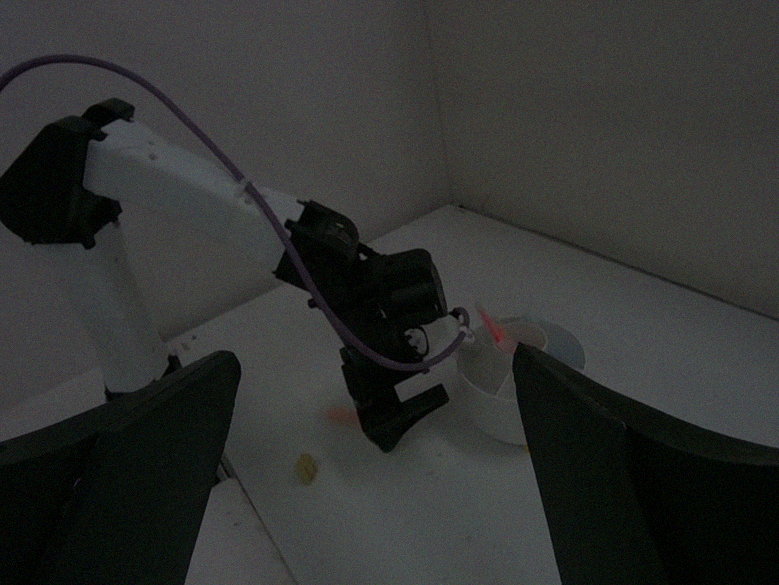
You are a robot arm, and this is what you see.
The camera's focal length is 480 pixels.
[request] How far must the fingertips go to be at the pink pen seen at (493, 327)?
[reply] It measures 420 millimetres.
